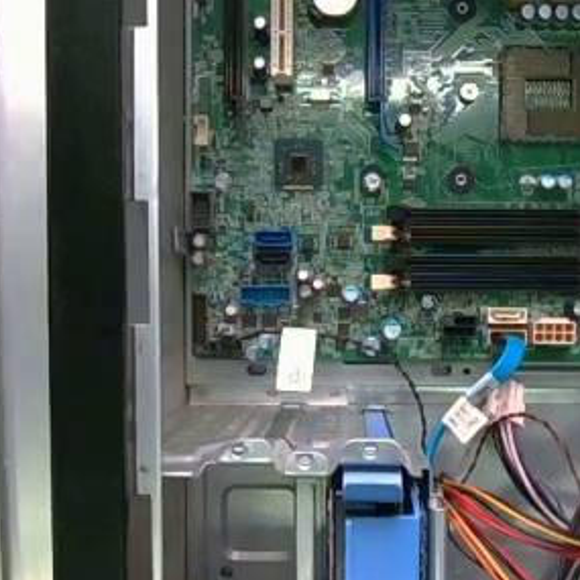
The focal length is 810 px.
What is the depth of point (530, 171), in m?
0.355
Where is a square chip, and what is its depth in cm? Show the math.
Position in the image: (546, 84)
Opposite edges: (548, 49), (548, 139)
Size in pixels = 139 - 49 = 90 px
Real size ≈ 3.9 cm
Distance from the camera = focal length · real size / size in pixels = 810 · 3.9 / 90 = 35.1 cm
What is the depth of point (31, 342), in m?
0.378
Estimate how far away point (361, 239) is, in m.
0.355
